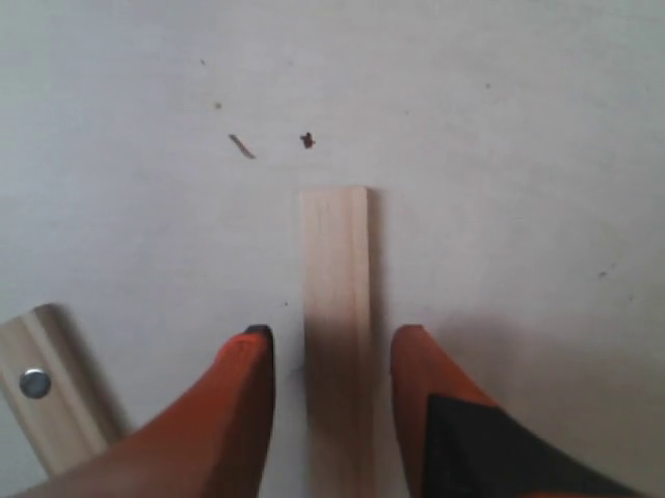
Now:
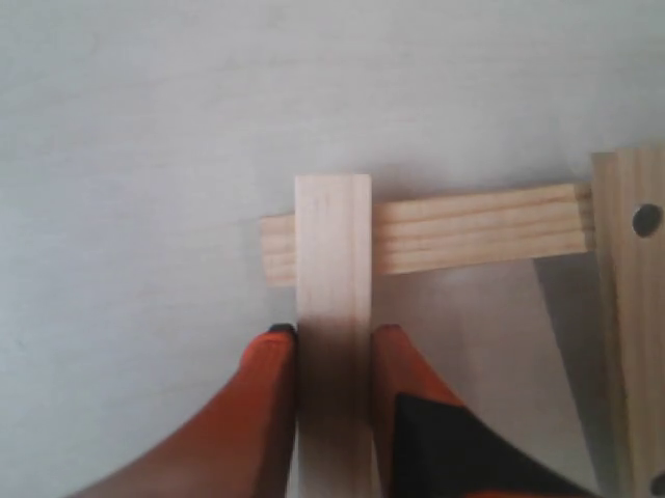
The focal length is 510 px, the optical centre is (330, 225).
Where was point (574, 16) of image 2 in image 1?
out of view
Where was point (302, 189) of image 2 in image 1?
moved
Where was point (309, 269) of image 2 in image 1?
moved
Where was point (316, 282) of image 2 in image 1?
moved
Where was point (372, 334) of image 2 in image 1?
on the gripper
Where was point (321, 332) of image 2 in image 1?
moved
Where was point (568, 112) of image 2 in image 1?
out of view
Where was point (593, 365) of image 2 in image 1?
out of view
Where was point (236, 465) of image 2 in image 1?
on the gripper
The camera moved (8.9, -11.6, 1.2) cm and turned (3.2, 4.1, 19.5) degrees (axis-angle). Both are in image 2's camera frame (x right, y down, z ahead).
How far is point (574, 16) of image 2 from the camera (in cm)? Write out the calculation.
Match in image 1: out of view, so can't triangulate
Depth by eye ≈ 15.5 cm
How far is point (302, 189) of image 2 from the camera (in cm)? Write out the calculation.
Match in image 1: it moved, so can't triangulate
Depth by eye ≈ 11.2 cm
